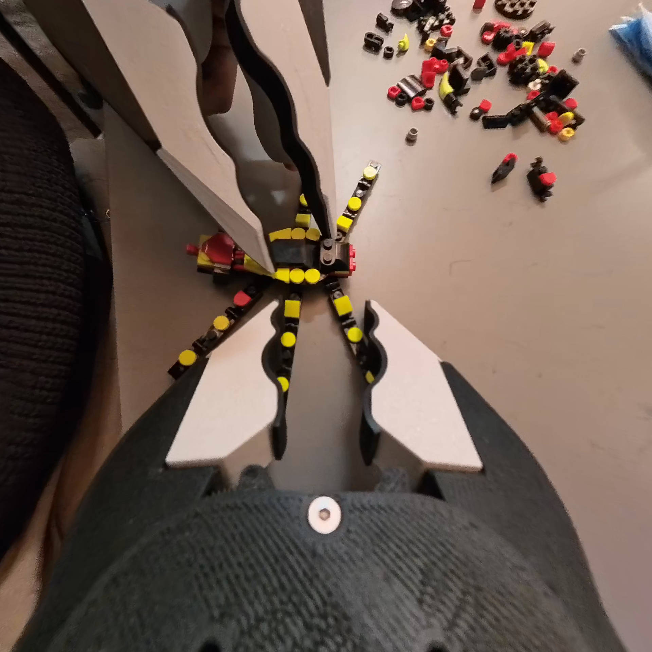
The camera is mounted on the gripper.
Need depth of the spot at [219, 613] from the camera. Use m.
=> Roughly 0.039 m
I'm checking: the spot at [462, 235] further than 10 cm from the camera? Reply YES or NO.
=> YES
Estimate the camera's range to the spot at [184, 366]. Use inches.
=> Roughly 5.6 in
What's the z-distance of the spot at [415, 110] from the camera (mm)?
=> Roughly 197 mm
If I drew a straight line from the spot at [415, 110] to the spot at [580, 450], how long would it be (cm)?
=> Roughly 23.8 cm
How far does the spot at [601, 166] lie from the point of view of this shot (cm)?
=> Roughly 18.9 cm
